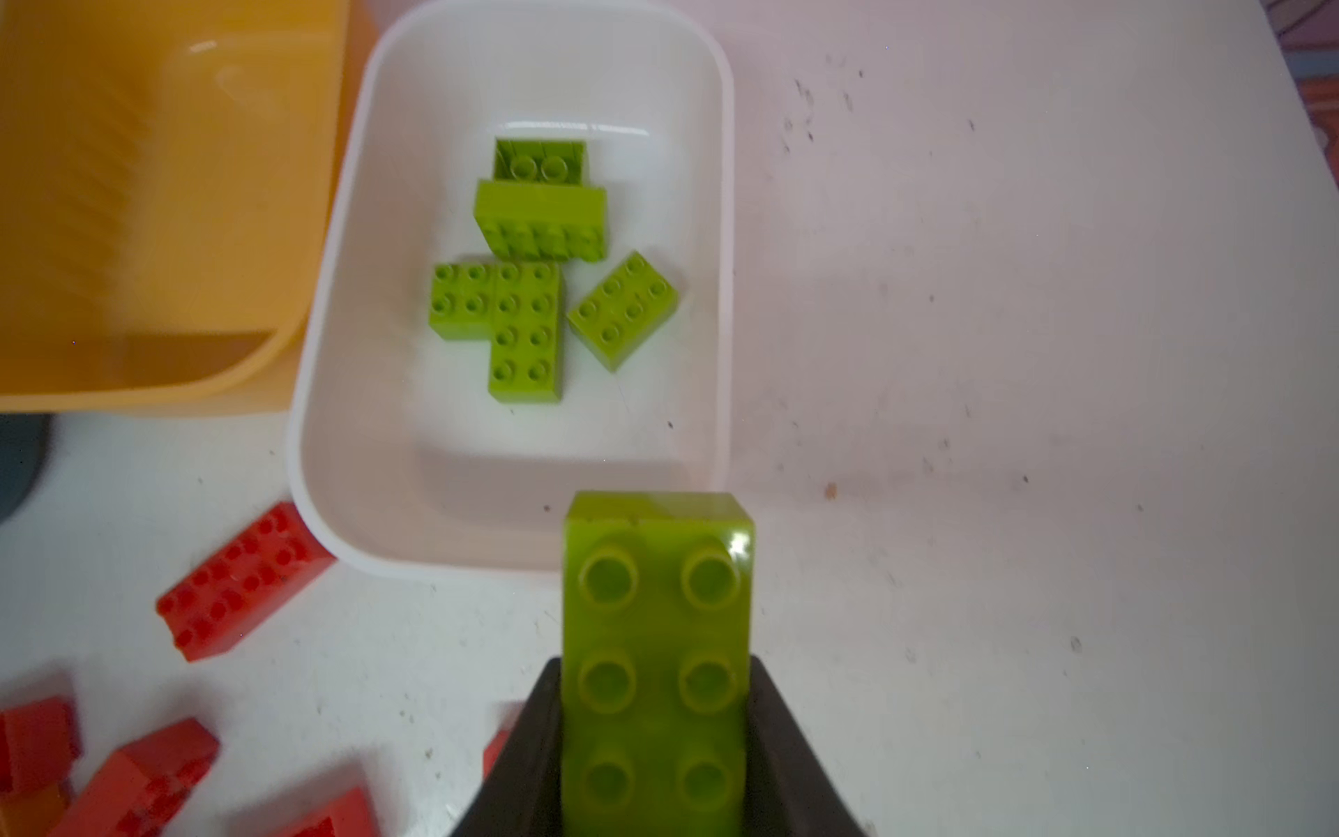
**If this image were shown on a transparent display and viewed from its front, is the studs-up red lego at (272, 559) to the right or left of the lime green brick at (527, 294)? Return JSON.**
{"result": "left"}

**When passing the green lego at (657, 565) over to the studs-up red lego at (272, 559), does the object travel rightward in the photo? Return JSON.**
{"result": "no"}

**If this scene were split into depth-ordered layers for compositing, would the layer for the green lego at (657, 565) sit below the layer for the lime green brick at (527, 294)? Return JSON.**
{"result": "no"}

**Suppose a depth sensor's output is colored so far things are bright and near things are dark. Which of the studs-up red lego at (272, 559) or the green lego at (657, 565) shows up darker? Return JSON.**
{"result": "the green lego"}

